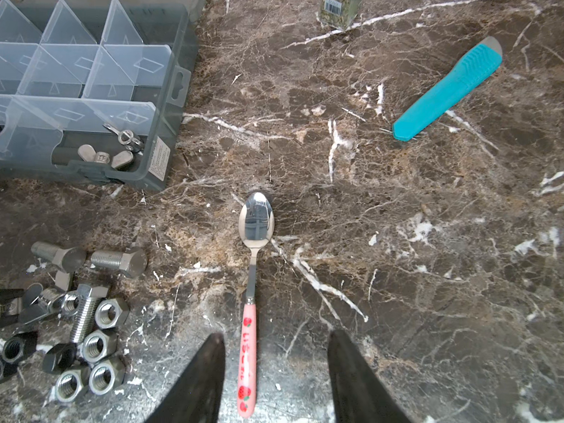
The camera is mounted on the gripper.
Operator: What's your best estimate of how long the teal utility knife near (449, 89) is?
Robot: 15.4 centimetres.
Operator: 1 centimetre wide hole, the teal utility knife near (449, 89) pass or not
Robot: No.
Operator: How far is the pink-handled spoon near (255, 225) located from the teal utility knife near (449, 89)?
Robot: 24.5 centimetres.
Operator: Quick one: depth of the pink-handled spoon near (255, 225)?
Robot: 22.3 centimetres.
